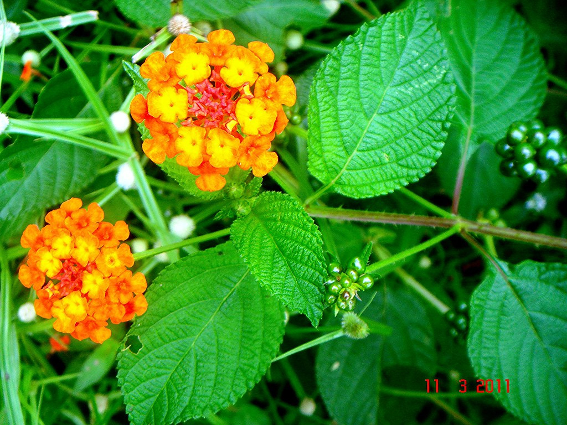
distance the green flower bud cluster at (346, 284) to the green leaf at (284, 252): 0.6 inches
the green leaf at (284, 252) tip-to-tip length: 1.3 inches
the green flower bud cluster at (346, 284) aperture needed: 0.5 inches
